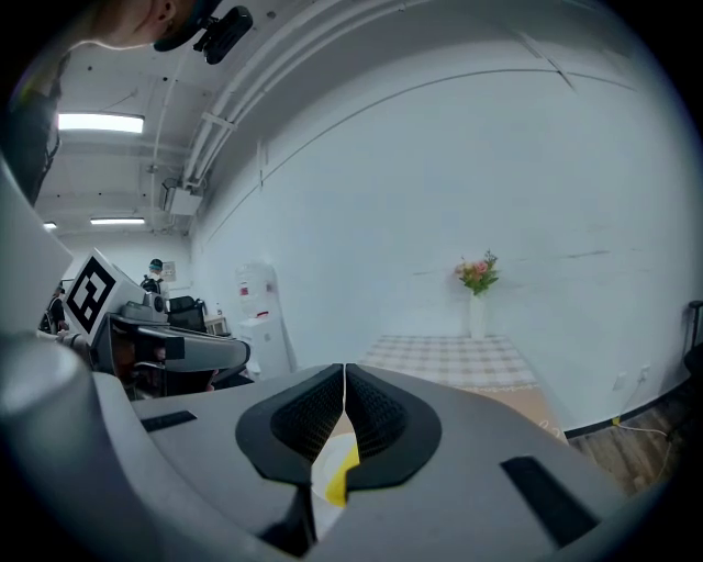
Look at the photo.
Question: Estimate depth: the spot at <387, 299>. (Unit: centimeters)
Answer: That's 86 centimeters.

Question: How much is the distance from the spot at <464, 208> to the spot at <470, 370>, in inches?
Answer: 25 inches

